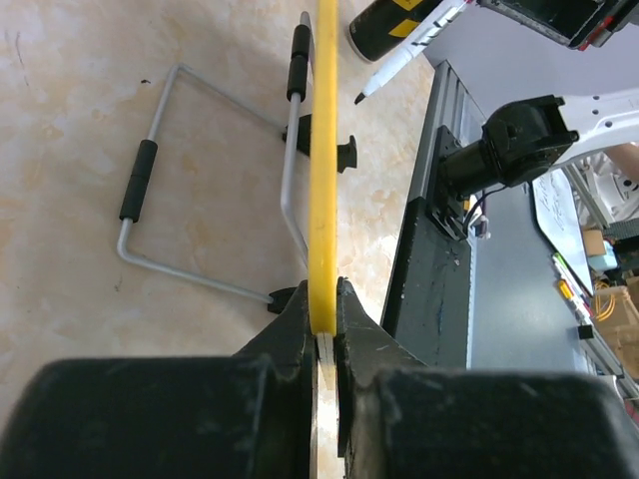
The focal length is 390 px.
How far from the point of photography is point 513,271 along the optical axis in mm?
619

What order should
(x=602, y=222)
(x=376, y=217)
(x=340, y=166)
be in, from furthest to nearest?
(x=602, y=222), (x=376, y=217), (x=340, y=166)

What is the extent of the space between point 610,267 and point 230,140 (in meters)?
4.31

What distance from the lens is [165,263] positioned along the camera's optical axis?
22.5 centimetres

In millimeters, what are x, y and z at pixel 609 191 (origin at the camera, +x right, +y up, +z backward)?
(972, 168, -1316)

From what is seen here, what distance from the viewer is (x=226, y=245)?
25.9 cm

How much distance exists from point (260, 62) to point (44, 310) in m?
0.26

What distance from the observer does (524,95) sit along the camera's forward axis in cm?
77.4

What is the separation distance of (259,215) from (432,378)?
10.23 inches

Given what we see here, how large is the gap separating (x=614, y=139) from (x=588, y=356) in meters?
0.51

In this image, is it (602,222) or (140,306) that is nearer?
(140,306)

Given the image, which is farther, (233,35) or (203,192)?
(233,35)

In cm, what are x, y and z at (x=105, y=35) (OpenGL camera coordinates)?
(-13.9, 13.0, -24.5)

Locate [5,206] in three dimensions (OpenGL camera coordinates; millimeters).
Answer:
(-149, 16, -180)

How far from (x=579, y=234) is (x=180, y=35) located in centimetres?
109.3

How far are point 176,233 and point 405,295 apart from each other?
23.6 cm

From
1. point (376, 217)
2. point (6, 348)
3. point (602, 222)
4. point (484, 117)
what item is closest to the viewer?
point (6, 348)

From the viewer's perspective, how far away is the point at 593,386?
0.04m

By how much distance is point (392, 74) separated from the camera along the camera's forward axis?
196 mm

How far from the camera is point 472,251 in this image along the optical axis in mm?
530

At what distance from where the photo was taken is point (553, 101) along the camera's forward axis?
0.43 metres

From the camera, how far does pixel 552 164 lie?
452 mm

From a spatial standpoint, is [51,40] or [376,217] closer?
[51,40]
